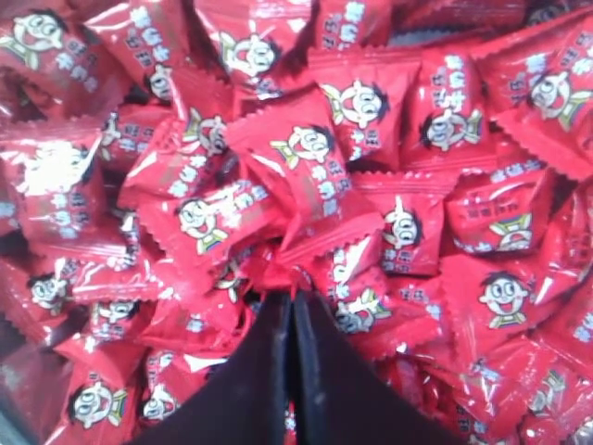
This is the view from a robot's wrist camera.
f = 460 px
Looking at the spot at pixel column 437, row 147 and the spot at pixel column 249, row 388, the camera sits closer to the spot at pixel column 249, row 388.
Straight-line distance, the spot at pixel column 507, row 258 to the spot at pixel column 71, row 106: 0.132 metres.
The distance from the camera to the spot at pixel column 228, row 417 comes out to 0.065 metres.
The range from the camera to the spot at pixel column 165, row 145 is 0.130 metres.
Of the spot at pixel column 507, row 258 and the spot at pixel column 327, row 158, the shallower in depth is the spot at pixel column 327, row 158.
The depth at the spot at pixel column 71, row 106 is 0.123 metres.
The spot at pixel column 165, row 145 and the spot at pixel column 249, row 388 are 0.079 metres apart.
